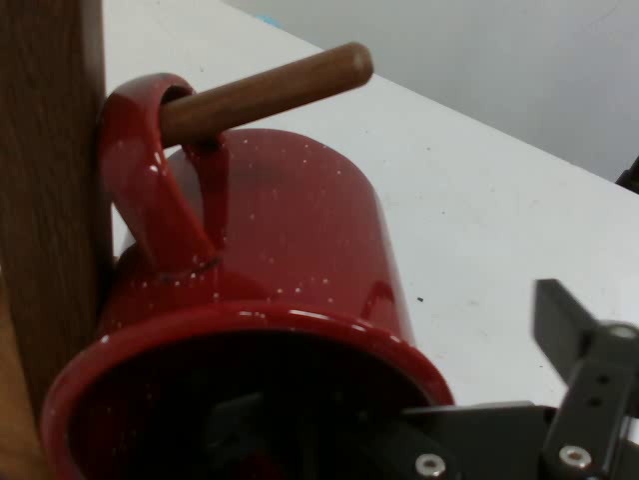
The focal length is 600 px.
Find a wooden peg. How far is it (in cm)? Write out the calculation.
Location: (260, 90)
Endpoints: (160, 128), (371, 60)
Apparent span = √((371 − 160)² + (128 − 60)²) = 222 px
True span ≈ 4.8 cm
Depth = focal length × true span ÷ apparent span = 600 × 4.8 ÷ 222 = 13.0 cm
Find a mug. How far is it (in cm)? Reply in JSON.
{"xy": [291, 240], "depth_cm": 14.3}
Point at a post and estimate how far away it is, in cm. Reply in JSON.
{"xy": [46, 180], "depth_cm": 13.0}
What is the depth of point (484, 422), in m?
0.108
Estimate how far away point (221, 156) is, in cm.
16.6
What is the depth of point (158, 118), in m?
0.131
